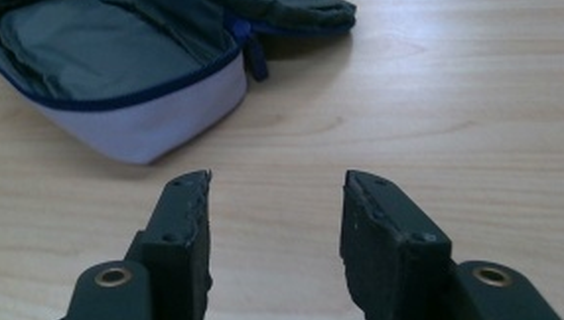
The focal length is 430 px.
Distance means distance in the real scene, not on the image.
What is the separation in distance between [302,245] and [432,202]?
0.06 m

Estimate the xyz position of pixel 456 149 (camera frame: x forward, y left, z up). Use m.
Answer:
(0.221, -0.086, 0.005)

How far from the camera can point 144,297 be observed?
0.06 m

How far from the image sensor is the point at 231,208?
208 mm

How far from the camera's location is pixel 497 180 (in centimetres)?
20.7

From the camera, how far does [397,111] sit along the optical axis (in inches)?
9.51

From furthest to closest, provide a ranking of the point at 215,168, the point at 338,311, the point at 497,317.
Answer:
the point at 215,168, the point at 338,311, the point at 497,317

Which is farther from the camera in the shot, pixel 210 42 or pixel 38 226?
pixel 210 42

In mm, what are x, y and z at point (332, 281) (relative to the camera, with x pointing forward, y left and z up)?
(180, -21, -51)

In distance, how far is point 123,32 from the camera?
316 millimetres

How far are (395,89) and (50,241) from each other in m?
0.20

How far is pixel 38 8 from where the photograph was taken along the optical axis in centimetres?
33.6

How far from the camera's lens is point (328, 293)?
177 millimetres

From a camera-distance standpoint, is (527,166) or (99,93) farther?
(99,93)

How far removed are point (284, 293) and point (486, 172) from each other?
4.37 inches

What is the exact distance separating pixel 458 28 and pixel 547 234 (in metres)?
0.15

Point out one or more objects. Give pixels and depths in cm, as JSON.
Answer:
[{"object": "pencil case", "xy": [123, 52], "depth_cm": 29.8}]

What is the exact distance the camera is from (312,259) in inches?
7.37
